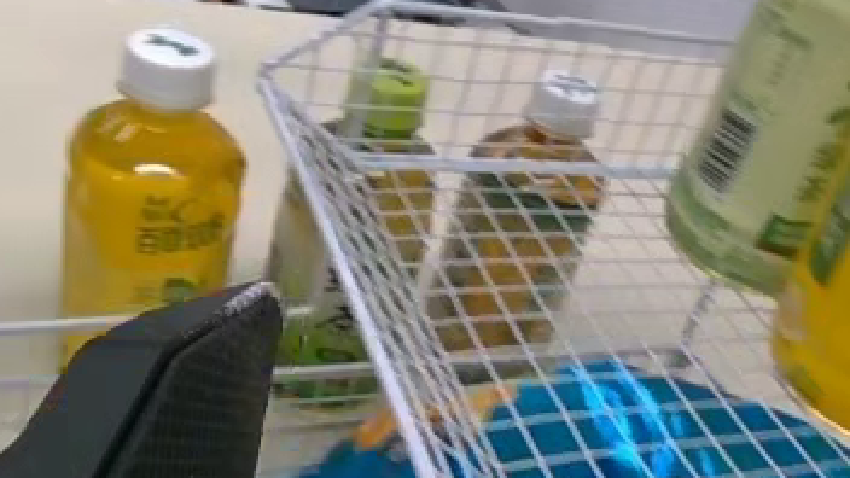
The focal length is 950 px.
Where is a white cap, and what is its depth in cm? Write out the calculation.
Pixel: (170, 63)
Opposite edges: (124, 60), (214, 78)
Apparent span = sqrt((214 - 124)^2 + (78 - 60)^2) = 92 px
Real span ≈ 2.8 cm
Distance from the camera = focal length * real span / apparent span = 950 * 2.8 / 92 = 28.9 cm
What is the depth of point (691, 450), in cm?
29.8
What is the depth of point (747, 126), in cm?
27.5
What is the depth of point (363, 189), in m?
0.281
